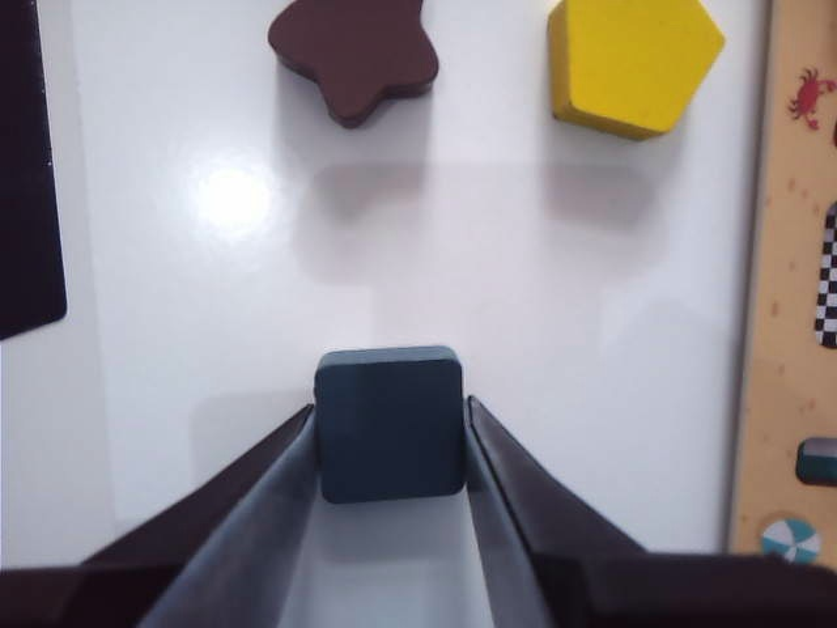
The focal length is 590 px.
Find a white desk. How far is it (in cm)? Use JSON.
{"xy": [198, 329], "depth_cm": 14.4}
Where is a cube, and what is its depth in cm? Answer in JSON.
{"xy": [389, 421], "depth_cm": 11.8}
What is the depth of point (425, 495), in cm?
12.1
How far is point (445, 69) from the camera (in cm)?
13.9
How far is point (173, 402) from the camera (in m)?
0.146
